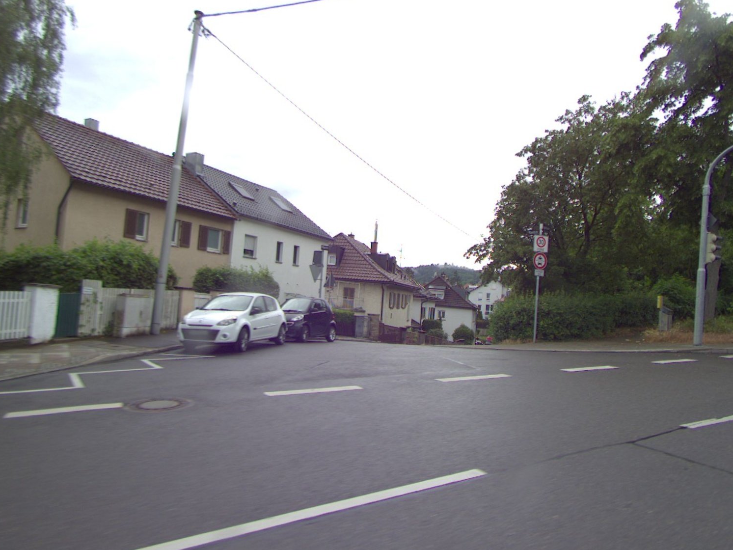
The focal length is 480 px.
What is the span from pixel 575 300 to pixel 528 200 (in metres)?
5.07

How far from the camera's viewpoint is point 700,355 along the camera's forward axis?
39.5 ft

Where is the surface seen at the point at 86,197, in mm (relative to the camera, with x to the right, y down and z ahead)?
(-9854, -2638, 16413)

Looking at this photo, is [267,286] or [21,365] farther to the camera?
[267,286]

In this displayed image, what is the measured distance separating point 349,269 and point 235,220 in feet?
48.1

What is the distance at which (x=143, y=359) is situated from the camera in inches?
383

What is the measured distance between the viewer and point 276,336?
47.8ft

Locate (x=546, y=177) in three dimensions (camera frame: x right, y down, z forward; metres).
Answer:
(7.39, -3.87, 20.48)

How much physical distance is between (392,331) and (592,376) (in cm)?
2112

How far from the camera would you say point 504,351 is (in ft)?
40.3

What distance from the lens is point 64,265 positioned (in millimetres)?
11875

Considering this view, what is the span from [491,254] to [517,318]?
3.95 meters

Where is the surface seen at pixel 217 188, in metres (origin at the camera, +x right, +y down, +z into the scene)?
(-7.53, -4.21, 23.95)

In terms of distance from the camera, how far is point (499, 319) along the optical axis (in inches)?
758

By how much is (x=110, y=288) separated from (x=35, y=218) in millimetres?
6679

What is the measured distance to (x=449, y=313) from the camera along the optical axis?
219 feet

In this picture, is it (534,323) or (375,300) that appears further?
(375,300)

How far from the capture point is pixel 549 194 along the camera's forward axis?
70.8ft

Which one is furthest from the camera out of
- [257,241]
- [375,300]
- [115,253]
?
[375,300]

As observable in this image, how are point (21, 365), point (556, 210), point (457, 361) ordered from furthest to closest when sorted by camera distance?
point (556, 210) > point (457, 361) > point (21, 365)

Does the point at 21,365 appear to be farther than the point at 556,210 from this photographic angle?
No

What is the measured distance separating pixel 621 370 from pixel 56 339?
470 inches

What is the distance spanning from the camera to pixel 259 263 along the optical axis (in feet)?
80.2
